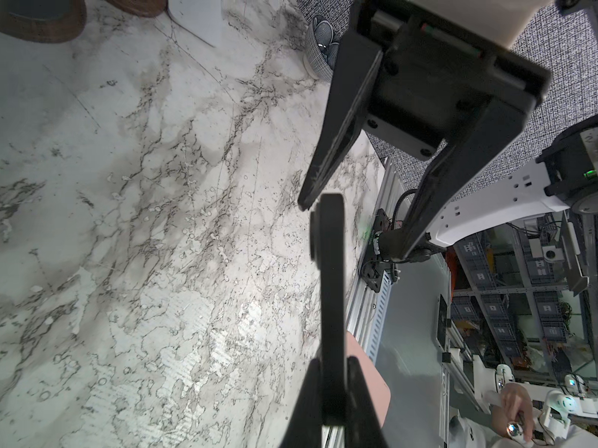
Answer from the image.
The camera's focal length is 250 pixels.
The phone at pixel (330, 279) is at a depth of 7.0cm.
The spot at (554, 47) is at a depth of 45.9cm.
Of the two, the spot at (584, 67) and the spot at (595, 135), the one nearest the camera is the spot at (595, 135).
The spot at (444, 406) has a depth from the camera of 67.4cm.
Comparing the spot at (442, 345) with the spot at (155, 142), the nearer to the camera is the spot at (155, 142).
